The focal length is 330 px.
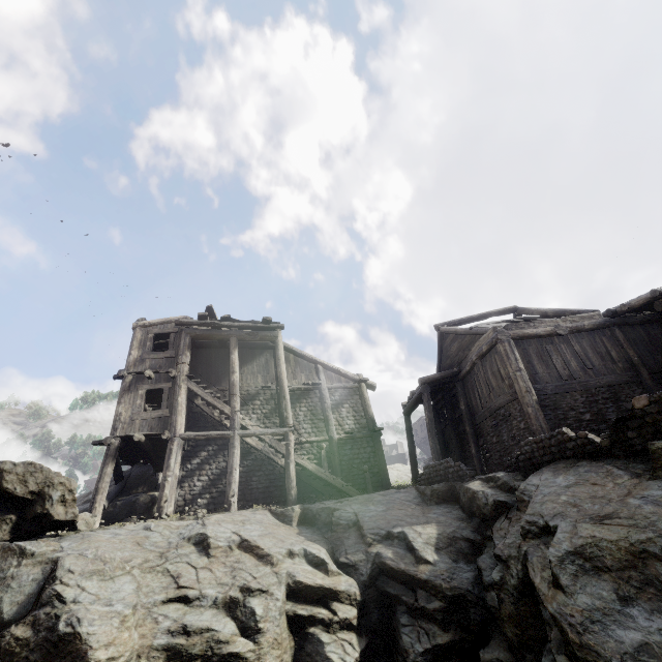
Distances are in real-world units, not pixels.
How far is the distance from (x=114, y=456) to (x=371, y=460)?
38.2ft

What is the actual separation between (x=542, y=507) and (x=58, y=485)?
11740 mm

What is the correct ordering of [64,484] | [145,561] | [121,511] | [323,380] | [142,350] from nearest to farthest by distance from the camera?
1. [145,561]
2. [64,484]
3. [121,511]
4. [142,350]
5. [323,380]

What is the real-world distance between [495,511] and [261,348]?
13611 millimetres

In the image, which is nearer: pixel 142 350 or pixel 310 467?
pixel 310 467

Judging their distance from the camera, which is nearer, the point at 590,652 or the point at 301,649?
the point at 590,652

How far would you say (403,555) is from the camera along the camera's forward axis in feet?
30.6

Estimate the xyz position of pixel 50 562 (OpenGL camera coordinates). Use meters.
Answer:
(-5.94, -4.89, -7.00)

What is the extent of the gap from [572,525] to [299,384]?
14.1 m

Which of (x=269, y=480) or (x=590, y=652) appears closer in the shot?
(x=590, y=652)

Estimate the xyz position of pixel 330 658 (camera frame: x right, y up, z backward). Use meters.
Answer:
(-0.01, -7.51, -7.60)

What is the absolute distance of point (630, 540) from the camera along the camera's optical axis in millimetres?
5012

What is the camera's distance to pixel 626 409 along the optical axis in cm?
1231

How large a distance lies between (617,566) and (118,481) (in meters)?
16.3

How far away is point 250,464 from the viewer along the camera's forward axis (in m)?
15.7

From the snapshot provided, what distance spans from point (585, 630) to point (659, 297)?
42.1 ft

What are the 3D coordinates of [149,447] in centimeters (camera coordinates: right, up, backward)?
(-791, -507, -1442)

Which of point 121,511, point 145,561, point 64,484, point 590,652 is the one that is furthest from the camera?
point 121,511

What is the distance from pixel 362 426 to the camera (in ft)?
59.8

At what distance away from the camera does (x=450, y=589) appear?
825cm

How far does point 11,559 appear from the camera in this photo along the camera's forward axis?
22.6ft

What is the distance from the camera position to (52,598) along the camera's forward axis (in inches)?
245

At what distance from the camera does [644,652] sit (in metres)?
4.00
